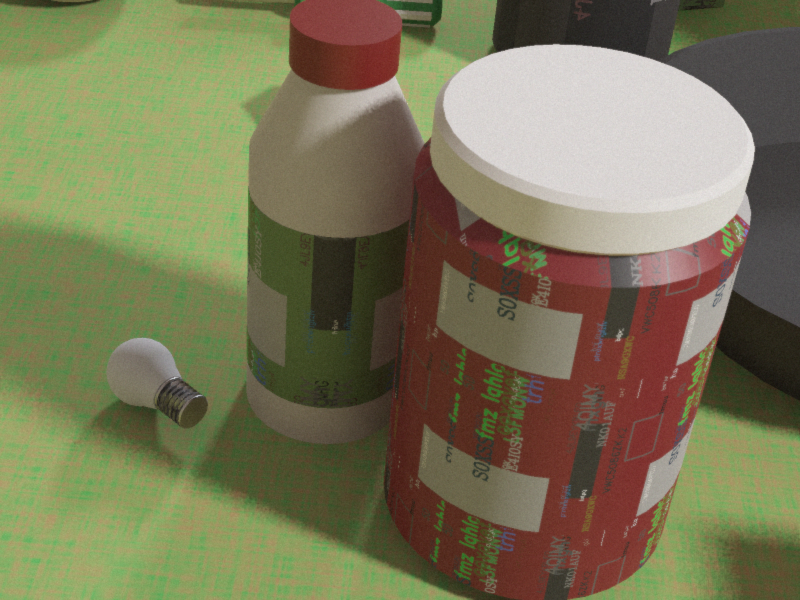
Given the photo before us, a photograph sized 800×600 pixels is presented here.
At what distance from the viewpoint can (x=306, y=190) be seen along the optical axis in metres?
0.364

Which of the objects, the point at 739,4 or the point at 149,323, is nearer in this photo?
the point at 149,323

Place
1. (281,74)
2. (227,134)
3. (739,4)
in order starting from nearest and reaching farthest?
(227,134) < (281,74) < (739,4)

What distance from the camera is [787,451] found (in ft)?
1.422

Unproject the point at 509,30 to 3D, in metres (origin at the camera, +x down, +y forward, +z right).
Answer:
(-0.122, 0.610, 0.049)

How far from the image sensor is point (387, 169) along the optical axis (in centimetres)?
36.7

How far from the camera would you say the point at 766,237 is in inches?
20.61

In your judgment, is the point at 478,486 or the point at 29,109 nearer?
the point at 478,486

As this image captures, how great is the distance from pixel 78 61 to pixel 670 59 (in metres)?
0.258

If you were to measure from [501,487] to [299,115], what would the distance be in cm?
11.2

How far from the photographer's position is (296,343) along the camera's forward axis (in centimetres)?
39.7

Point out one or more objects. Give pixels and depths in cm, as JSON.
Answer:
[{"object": "bottle", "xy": [330, 226], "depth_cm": 37.0}]

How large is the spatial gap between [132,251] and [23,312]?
50 mm

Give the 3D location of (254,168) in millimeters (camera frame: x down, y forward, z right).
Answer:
(-37, 375, -40)

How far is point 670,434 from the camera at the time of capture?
34.6cm

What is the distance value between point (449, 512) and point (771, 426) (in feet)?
0.449

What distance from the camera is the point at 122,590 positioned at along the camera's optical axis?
14.50 inches

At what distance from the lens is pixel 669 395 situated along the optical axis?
0.333m
